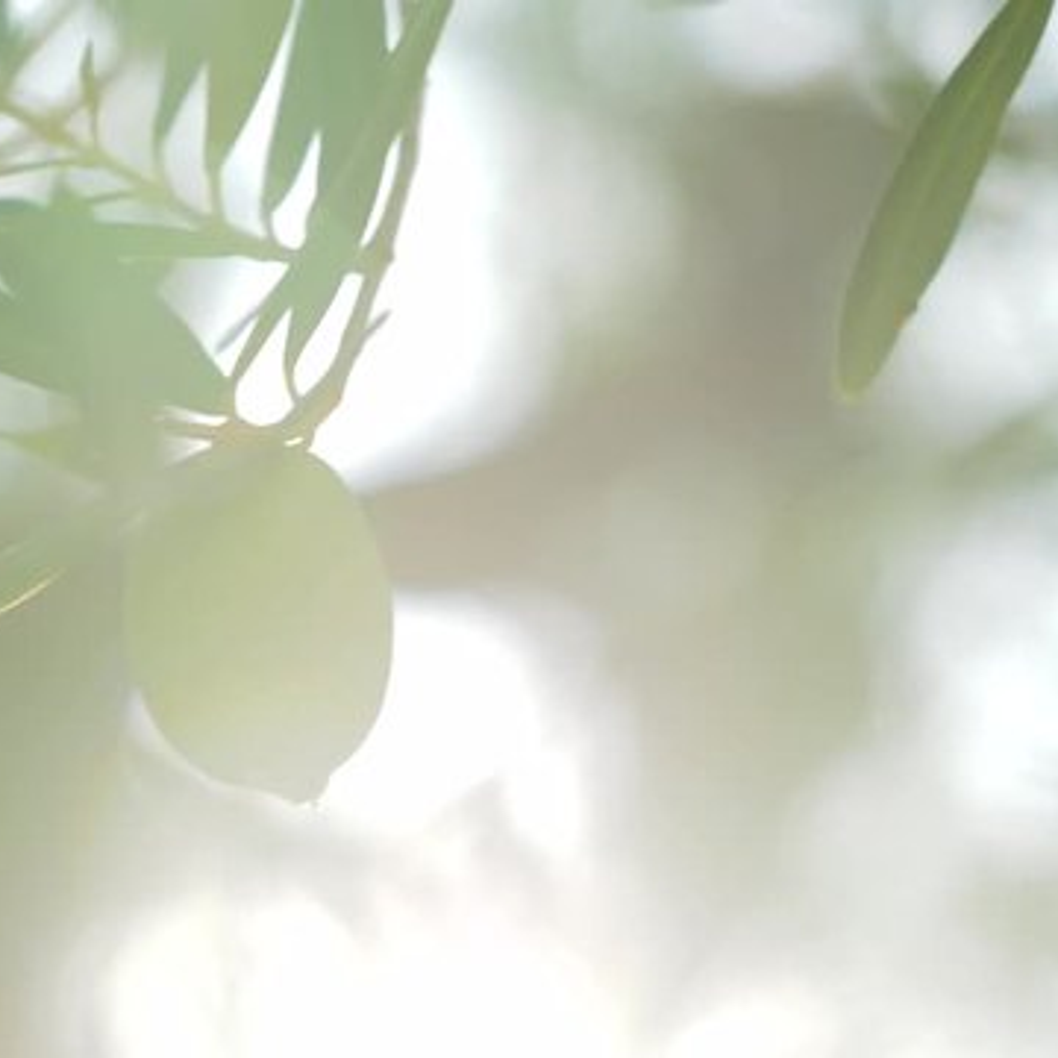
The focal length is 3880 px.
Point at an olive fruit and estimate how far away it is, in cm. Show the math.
Location: (260, 618)
Edges: (239, 454), (280, 794)
Apparent size = sqrt((280 - 239)**2 + (794 - 454)**2) = 342 px
Real size ~ 2.2 cm
Distance from the camera = focal length * real size / apparent size = 3880 * 2.2 / 342 = 25.0 cm
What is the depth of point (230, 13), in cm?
28.0
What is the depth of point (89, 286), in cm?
25.9
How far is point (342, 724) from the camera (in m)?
0.253
